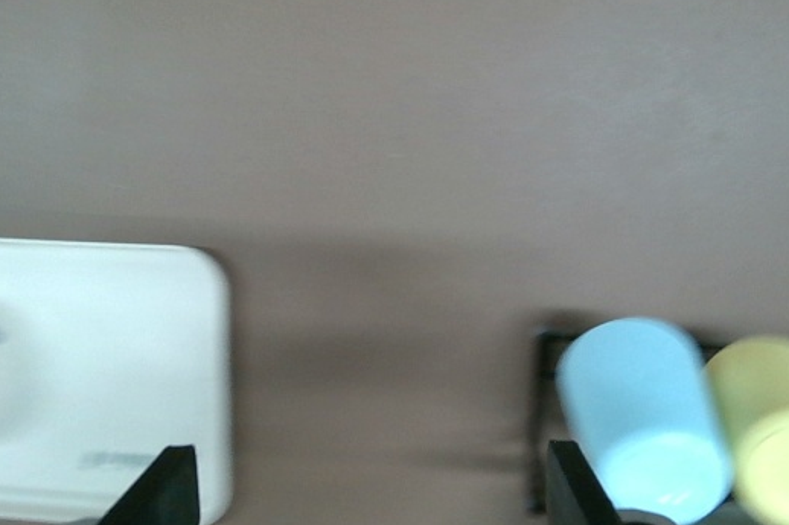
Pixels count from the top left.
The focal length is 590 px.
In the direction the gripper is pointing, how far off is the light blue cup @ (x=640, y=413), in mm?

about 103 mm

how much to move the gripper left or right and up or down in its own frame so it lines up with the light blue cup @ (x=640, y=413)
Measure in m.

0.114 m right / 0.031 m down

